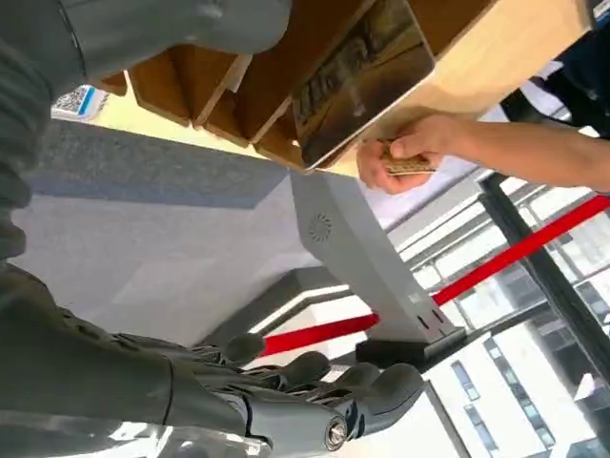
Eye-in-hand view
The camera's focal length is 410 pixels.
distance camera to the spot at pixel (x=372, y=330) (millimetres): 1296
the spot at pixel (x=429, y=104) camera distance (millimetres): 469
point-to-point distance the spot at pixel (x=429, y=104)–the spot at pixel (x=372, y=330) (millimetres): 950
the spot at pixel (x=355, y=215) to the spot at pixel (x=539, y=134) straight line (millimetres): 899
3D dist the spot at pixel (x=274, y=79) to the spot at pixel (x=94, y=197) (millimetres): 1647
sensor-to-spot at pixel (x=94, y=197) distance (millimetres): 1610
